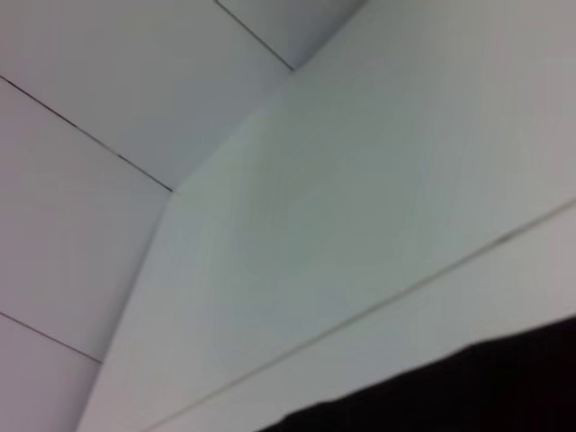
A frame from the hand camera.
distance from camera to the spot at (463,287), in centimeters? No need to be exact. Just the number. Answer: 35
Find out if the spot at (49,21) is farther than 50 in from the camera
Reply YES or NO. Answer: NO
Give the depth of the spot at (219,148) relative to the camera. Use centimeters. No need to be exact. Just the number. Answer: 106
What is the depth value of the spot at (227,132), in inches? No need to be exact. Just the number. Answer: 41
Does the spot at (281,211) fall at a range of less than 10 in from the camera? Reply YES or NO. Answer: NO
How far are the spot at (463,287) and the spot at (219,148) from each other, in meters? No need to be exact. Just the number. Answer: 0.78
